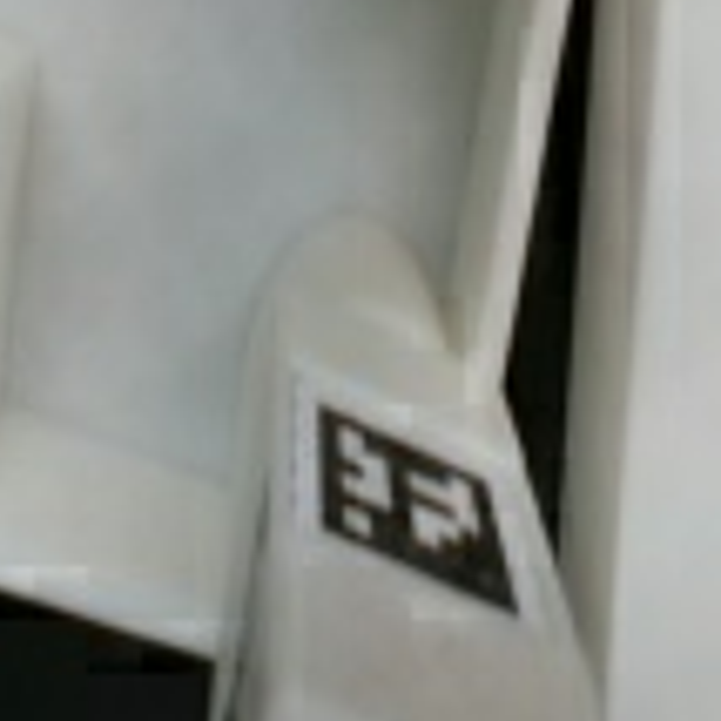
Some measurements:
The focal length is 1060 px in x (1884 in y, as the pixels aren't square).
**Question:** Camera-to-spot at pixel [367, 205] range in cm? Leave out the unit.
**Answer:** 16.0

**Question:** Quick one: depth of the spot at pixel [427, 549] in cm? Leave out the unit.
**Answer:** 10.2

**Question:** Distance of the spot at pixel [340, 259] from the lens in cm? Leave out the unit.
**Answer:** 14.6

**Question:** camera to the spot at pixel [138, 198] distance pls
I need it in cm. Leave out the unit.
**Answer:** 16.1

**Question:** If I drew a straight line from the spot at pixel [138, 198] to the spot at pixel [286, 528], how long would it be in cm? Leave out the unit.
**Answer:** 7.4

**Question:** Distance between the spot at pixel [427, 549] and the spot at pixel [636, 704] please
I need it in cm. Leave out the unit.
**Answer:** 6.0

